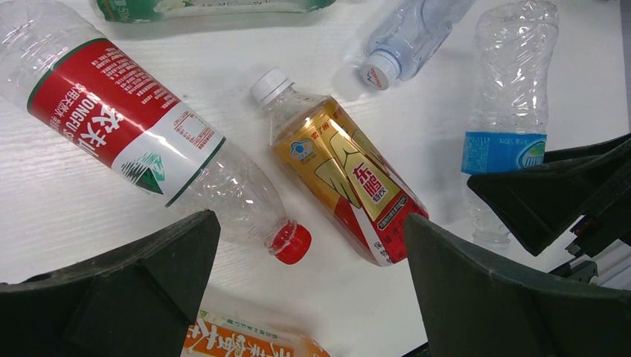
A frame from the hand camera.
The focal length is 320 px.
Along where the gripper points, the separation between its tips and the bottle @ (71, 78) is 7 cm.
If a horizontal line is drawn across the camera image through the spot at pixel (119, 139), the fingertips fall below it.
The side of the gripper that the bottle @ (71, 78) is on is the left.
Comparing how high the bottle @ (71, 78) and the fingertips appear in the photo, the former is higher.
